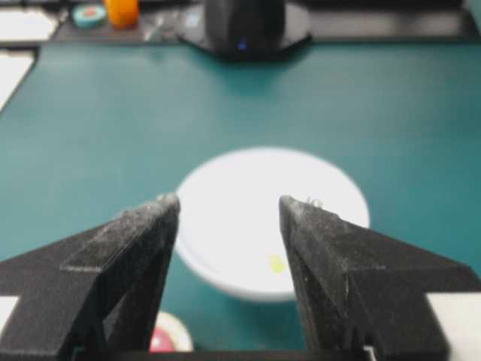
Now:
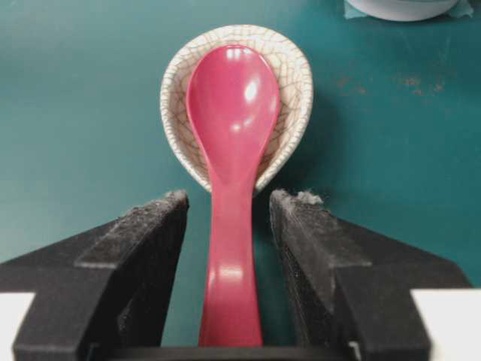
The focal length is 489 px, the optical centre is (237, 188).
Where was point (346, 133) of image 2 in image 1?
out of view
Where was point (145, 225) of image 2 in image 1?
on the gripper
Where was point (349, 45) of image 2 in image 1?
[228, 314]
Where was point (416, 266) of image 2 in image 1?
on the gripper
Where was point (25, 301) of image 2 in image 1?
on the gripper
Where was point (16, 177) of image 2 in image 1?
out of view
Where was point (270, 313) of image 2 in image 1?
out of view
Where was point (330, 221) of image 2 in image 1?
on the gripper
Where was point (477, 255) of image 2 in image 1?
out of view
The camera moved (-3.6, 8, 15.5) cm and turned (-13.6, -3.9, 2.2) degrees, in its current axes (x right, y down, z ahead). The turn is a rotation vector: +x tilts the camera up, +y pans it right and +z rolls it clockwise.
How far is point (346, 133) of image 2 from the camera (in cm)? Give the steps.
Match in image 1: out of view, so can't triangulate
Depth ≈ 22.0 cm
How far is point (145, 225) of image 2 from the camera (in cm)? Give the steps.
Match in image 1: it moves with the camera, so can't triangulate
Depth ≈ 11.9 cm
